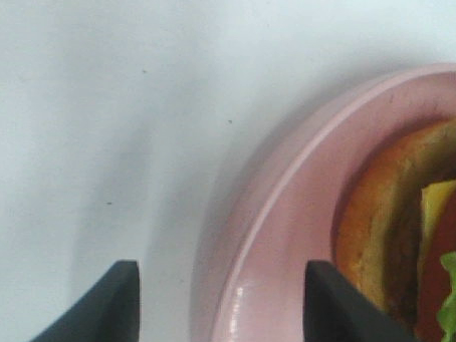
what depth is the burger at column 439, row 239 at 0.167 m
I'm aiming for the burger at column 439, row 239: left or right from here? Right
